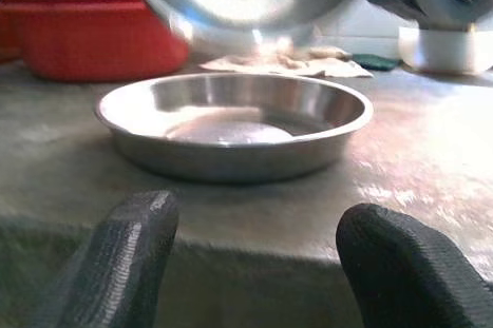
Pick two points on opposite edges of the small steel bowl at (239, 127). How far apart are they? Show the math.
Actual size ~ 14.5 cm
Edge pixels: (108, 127), (361, 127)
Size in the image = 361 - 108 = 253 px
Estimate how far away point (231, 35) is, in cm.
19.4
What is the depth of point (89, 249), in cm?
7.0
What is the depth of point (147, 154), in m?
0.241
